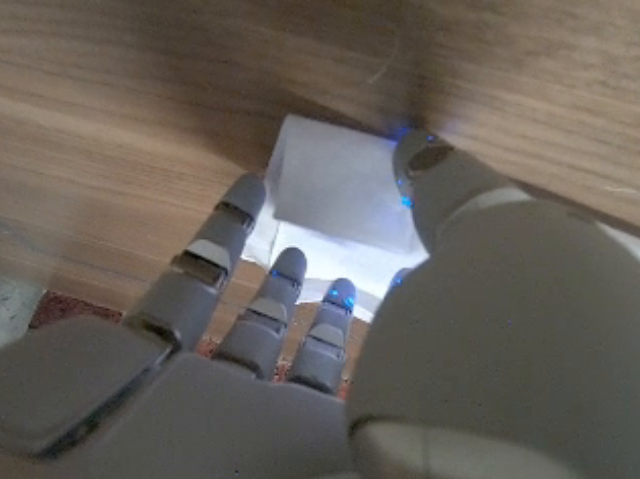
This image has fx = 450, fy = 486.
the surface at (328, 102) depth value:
14 centimeters
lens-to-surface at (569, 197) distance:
15 centimeters
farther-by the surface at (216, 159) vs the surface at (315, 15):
8 centimeters
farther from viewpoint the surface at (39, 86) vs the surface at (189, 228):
The surface at (189, 228)
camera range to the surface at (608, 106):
11 centimeters
